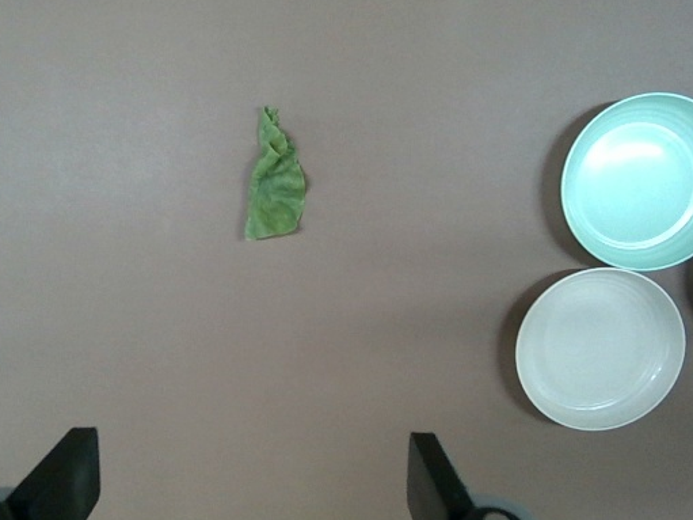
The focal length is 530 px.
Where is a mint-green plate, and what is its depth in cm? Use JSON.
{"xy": [640, 169], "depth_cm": 59.6}
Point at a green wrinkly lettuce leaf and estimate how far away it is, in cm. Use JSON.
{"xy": [275, 193], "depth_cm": 60.7}
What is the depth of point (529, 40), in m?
0.588
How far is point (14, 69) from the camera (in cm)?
59.9
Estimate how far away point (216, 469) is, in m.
0.664
